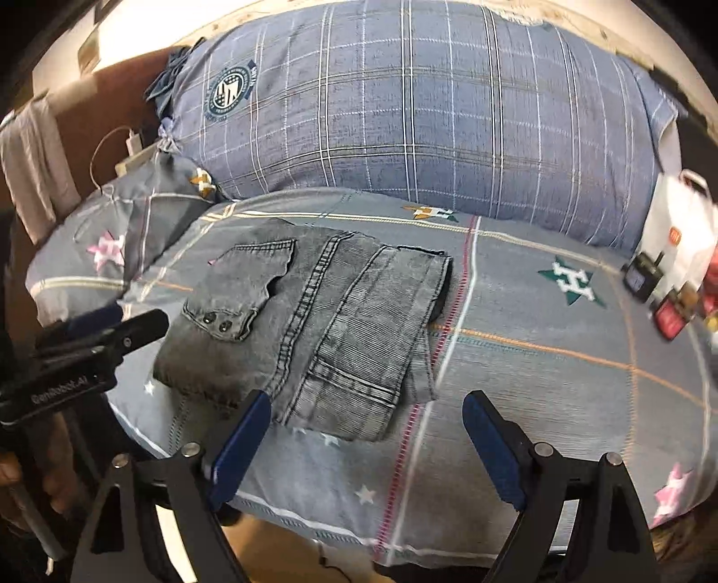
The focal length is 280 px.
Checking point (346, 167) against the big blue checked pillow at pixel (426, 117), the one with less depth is the big blue checked pillow at pixel (426, 117).
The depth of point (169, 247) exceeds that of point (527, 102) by 14.4 cm.
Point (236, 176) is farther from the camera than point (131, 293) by 12.2 cm.
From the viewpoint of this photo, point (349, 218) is 47.4 cm away.
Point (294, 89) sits 35.6 cm from the camera.
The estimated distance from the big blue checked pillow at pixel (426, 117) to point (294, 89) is 23.6 cm.
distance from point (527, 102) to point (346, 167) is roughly 33.0 cm
